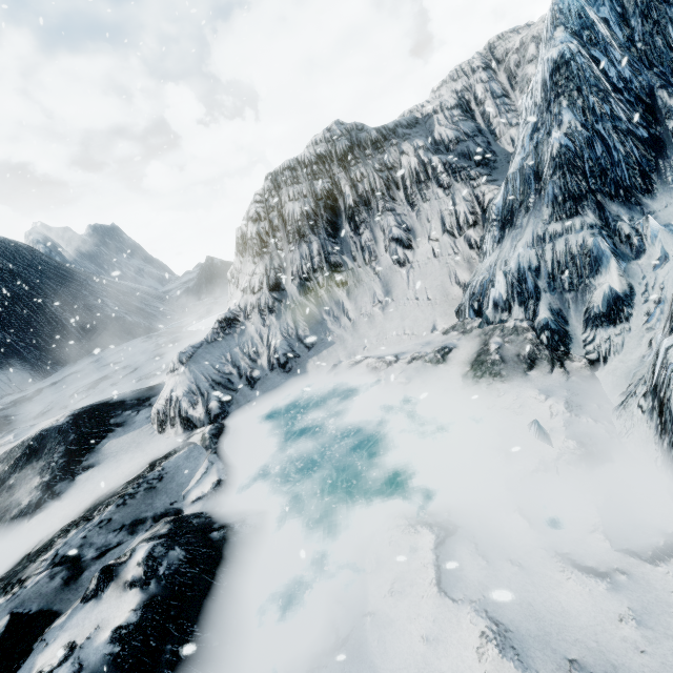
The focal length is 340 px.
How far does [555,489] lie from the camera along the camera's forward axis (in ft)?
9.81

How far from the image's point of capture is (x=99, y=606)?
9.68ft

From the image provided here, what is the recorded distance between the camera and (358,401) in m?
5.60

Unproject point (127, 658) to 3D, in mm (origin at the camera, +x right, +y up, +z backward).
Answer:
(-1579, -2438, -2545)

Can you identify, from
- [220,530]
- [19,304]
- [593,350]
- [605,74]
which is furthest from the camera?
[19,304]

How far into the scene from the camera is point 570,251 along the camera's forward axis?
4.96 meters

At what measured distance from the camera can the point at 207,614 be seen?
2.92 m

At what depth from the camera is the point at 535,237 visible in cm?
554

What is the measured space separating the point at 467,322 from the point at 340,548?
157 inches

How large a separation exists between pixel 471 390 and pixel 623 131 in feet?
16.8

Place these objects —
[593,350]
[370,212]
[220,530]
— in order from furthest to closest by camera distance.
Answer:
[370,212] → [593,350] → [220,530]

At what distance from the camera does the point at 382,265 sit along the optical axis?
27.8 ft

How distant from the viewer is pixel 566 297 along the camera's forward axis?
15.5 ft

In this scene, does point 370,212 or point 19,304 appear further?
point 19,304

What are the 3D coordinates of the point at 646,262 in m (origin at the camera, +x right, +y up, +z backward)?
(4.10, 0.98, -4.46)

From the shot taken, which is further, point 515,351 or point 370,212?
point 370,212

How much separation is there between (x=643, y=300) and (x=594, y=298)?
0.48m

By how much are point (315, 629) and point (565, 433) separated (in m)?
2.89

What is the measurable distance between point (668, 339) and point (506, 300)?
2340 millimetres

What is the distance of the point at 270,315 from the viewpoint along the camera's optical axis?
27.5 ft

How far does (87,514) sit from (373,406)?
14.5 feet

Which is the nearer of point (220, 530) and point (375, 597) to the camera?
point (375, 597)

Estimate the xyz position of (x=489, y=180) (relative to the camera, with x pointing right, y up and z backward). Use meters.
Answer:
(3.78, 3.86, -8.31)
